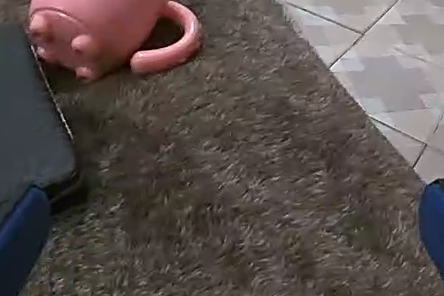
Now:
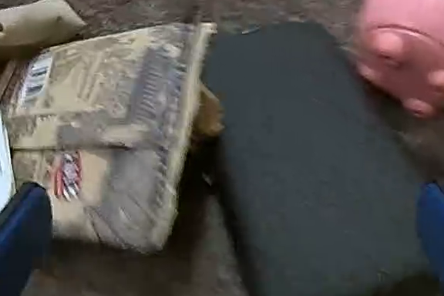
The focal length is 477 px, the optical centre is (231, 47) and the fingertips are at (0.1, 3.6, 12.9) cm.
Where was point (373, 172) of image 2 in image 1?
[22, 122]
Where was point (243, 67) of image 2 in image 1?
out of view
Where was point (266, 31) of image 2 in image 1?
out of view
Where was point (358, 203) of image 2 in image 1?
[3, 142]
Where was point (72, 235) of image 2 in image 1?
out of view
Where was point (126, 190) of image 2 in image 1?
out of view
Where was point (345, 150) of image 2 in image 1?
[4, 107]
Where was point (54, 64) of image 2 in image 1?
out of view
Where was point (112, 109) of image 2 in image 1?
out of view
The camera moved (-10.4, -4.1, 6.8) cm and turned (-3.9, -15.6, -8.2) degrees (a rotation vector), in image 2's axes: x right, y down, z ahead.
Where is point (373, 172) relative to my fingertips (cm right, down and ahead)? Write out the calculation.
Same point in image 1: (22, 122)
Lens distortion: too large to triangulate
Estimated depth ≈ 17.9 cm
Right of the camera ≈ 5.6 cm
Down from the camera ≈ 4.9 cm
From the fingertips = (right, down, depth) - fingertips = (5.6, 4.9, 17.9) - (0.1, 3.6, 12.9) = (5.5, 1.3, 5.0) cm
Would closing now pinch that exact spot? no
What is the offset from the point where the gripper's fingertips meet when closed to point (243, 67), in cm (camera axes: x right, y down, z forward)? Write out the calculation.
Same point in image 1: out of view, so can't triangulate
Estimated depth ≈ 23.1 cm
Right of the camera = (x - centre x) * depth / focal length = (243 - 231) * 23.1 / 477 = 0.6 cm
Down from the camera = (y - centre y) * depth / focal length = (67 - 47) * 23.1 / 477 = 1.0 cm
From the fingertips = (right, down, depth) - fingertips = (0.6, 1.0, 23.1) - (0.1, 3.6, 12.9) = (0.5, -2.6, 10.2) cm
Would closing now pinch that exact spot? no
